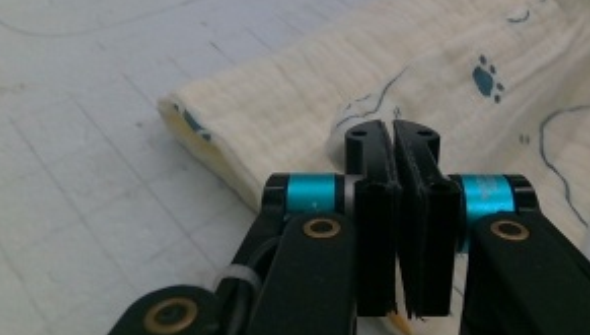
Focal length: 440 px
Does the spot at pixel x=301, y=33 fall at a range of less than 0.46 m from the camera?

Yes

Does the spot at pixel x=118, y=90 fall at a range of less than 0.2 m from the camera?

Yes

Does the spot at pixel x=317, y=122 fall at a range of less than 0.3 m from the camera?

Yes

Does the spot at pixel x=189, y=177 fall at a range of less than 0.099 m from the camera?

No

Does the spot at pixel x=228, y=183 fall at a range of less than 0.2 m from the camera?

Yes

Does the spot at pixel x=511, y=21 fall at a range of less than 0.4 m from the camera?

Yes

